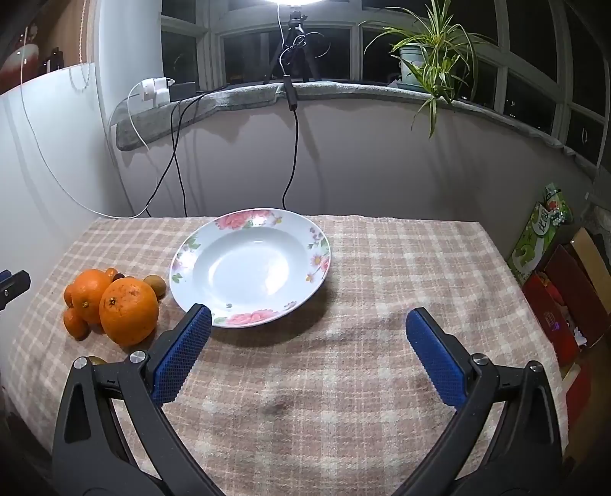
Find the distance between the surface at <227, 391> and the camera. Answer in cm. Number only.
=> 15.6
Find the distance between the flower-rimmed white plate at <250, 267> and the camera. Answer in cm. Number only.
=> 26.6
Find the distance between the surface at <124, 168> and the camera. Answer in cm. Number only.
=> 45.8
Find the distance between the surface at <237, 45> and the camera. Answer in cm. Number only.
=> 84.3
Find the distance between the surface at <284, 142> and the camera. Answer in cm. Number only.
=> 42.8
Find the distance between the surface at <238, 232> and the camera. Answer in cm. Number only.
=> 29.7
